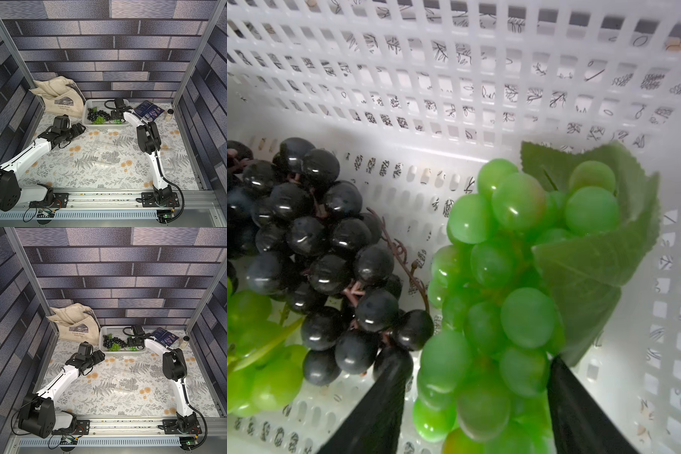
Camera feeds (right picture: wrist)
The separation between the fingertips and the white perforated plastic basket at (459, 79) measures 4.7 inches.
